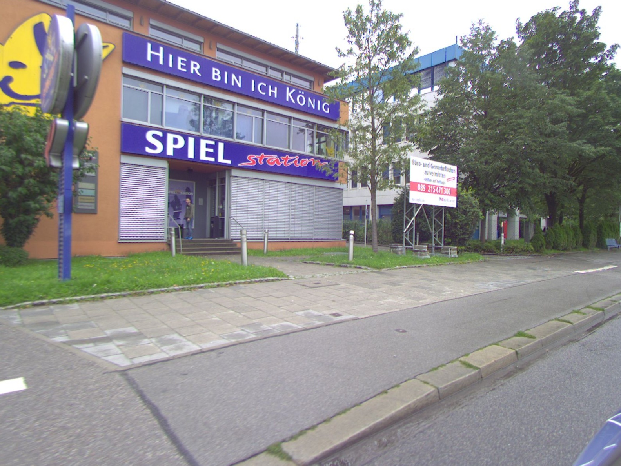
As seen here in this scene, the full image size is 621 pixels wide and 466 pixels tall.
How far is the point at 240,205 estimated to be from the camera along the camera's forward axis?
681 inches

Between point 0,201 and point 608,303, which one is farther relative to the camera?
point 0,201

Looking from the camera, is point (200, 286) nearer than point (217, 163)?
Yes

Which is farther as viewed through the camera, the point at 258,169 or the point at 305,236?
the point at 305,236

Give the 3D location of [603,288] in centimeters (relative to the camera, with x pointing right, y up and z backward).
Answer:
(689, -126, -923)

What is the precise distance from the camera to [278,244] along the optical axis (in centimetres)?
1862

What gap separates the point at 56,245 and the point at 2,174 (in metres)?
3.53

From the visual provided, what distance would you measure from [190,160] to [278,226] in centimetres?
516

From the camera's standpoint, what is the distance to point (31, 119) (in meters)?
10.4

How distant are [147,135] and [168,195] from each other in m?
3.45

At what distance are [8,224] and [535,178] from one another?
20158 millimetres

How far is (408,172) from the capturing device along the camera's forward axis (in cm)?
1356

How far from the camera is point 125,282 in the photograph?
666cm

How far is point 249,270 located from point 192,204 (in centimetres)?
860

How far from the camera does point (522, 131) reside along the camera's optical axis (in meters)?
18.0

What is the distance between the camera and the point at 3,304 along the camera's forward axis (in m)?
5.36

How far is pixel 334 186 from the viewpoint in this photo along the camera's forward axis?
828 inches

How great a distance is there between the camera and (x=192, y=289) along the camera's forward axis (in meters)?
6.97

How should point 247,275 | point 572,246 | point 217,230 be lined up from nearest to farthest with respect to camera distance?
point 247,275
point 217,230
point 572,246

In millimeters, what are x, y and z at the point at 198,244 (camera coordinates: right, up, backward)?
(-4398, -449, -15240)

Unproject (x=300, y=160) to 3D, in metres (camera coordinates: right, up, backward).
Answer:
(-0.53, 3.44, -19.12)

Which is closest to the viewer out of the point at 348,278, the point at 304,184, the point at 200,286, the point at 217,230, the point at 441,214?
the point at 200,286

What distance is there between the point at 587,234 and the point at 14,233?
28.2 meters
